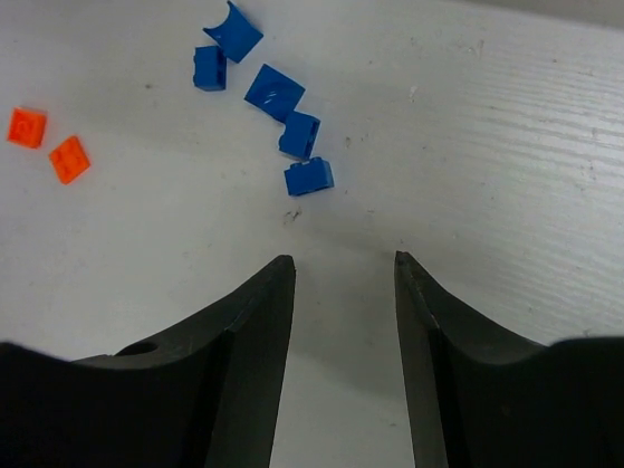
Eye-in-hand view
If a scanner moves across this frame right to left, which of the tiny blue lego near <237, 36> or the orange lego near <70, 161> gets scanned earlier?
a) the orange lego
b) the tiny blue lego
b
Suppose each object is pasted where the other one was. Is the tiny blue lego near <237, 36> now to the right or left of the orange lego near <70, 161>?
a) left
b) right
a
